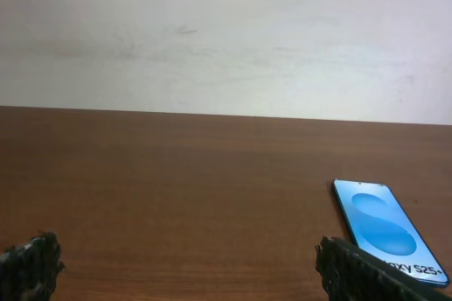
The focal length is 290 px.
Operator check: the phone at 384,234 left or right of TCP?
right

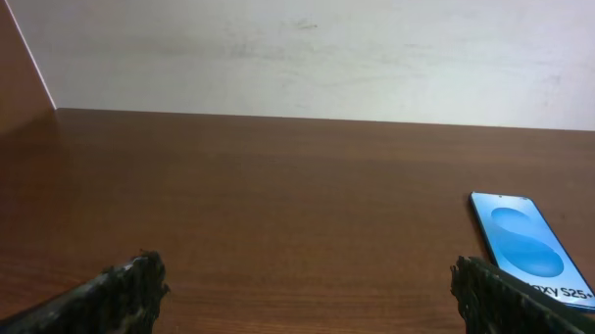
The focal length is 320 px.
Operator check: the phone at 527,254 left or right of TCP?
right

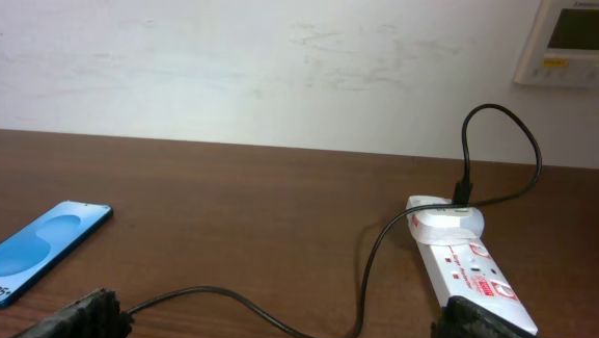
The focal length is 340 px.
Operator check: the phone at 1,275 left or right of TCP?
left

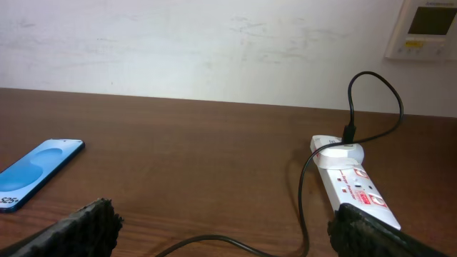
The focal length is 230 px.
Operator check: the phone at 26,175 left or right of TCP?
left

